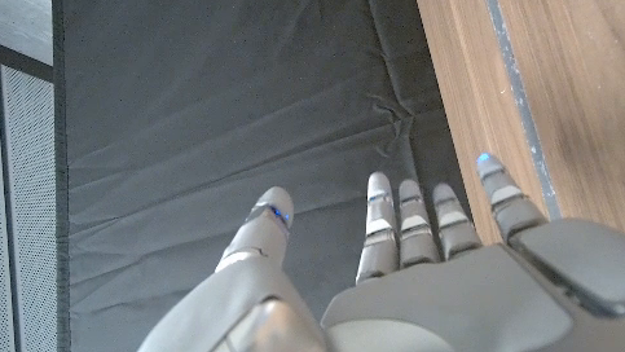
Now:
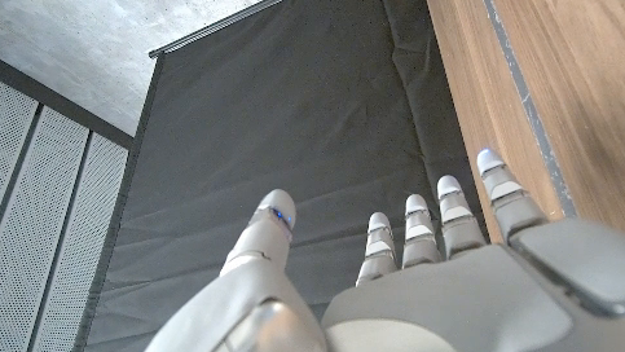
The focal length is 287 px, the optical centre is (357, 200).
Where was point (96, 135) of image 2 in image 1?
[5, 68]
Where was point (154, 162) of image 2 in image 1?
[87, 91]
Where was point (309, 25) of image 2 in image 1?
out of view
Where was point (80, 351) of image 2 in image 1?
[66, 291]
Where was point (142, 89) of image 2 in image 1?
[46, 3]
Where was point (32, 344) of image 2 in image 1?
[15, 297]
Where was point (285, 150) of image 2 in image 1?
[235, 62]
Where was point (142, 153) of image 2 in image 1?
[69, 82]
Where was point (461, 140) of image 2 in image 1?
[422, 31]
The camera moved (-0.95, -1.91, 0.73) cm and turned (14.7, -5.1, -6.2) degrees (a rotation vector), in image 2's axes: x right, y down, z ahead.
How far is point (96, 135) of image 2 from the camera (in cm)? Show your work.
Match in image 1: (5, 68)
Lens distortion: small, but non-square pixels can throw off triangulation
Depth ~ 113.6 cm
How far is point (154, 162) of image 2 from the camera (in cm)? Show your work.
Match in image 1: (87, 91)
Lens distortion: small, but non-square pixels can throw off triangulation
Depth ~ 70.6 cm
